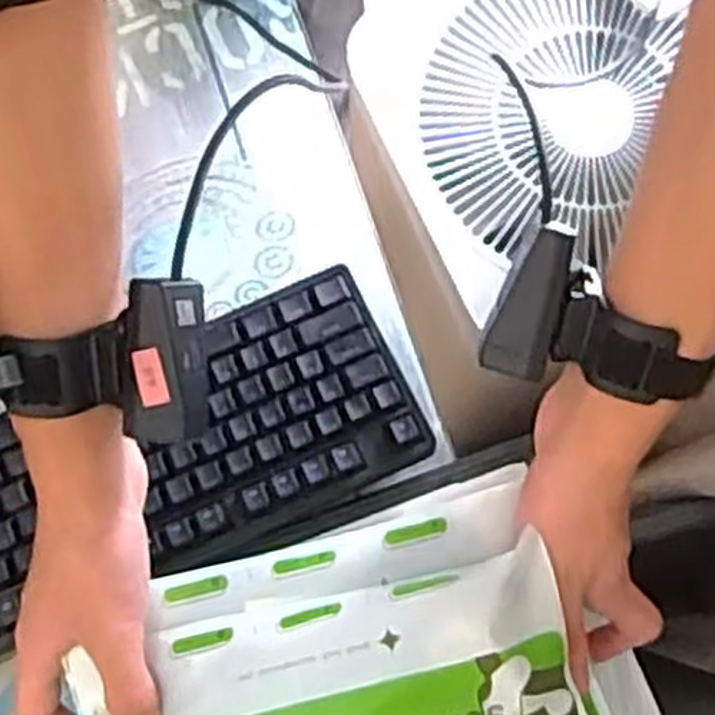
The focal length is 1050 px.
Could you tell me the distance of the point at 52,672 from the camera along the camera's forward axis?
19.69 inches

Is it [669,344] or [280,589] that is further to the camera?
[280,589]

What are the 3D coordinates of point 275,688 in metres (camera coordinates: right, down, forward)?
(-0.036, 0.147, 0.456)

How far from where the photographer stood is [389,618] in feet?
1.510

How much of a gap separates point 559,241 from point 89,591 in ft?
0.861

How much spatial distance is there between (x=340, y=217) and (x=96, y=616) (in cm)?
32.0

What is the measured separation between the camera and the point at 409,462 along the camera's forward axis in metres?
0.622

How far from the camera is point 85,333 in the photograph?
17.80 inches

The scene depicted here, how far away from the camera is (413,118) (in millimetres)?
699

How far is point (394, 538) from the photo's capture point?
1.619 feet

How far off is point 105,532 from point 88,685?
78 millimetres

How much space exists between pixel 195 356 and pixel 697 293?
0.210 meters

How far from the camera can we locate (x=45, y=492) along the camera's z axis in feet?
1.528

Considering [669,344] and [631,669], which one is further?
[631,669]

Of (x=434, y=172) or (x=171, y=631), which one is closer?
(x=171, y=631)

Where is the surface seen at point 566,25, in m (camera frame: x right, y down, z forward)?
(0.141, -0.224, 0.723)

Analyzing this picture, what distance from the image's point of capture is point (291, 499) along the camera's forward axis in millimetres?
605

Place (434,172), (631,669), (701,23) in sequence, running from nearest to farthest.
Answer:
(701,23), (631,669), (434,172)

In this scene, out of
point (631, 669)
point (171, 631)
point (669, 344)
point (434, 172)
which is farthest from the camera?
point (434, 172)

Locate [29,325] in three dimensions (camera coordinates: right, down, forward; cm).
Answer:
(-13.7, -1.3, 43.9)

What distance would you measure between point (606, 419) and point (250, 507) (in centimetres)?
23.1

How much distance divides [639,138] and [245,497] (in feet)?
1.135

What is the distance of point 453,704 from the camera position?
17.67 inches
